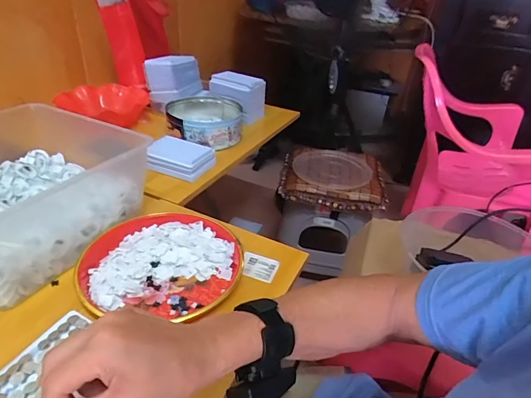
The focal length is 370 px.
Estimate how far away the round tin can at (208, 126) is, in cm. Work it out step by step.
Edges: (167, 120), (242, 120)
Physical span ≈ 19.1 cm
Span in the image = 242 − 167 = 75 px
Depth = focal length × physical span / span in the image = 370 × 19.1 / 75 = 94.2 cm
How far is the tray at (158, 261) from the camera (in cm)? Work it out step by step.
Edges: (78, 260), (242, 271)
Physical span ≈ 23.7 cm
Span in the image = √((242 − 78)² + (271 − 260)²) = 164 px
Depth = focal length × physical span / span in the image = 370 × 23.7 / 164 = 53.5 cm
